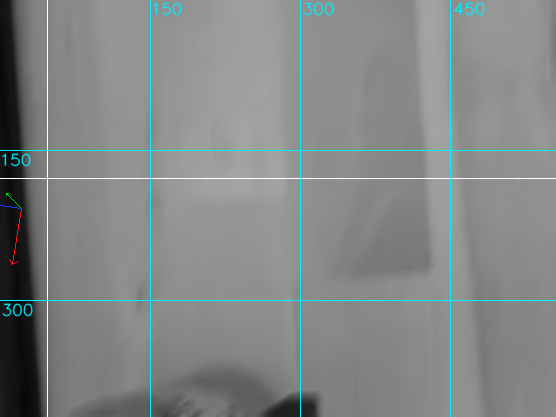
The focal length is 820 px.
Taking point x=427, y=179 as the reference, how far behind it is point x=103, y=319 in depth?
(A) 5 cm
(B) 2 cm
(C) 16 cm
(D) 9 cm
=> (A)
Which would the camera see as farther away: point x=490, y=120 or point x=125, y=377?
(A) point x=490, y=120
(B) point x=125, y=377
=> (B)
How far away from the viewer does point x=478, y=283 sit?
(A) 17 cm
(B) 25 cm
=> (B)
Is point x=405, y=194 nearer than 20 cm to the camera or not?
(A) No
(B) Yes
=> (A)
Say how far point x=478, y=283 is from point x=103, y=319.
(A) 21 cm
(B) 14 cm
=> (B)
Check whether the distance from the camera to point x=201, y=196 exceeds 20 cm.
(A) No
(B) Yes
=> (B)
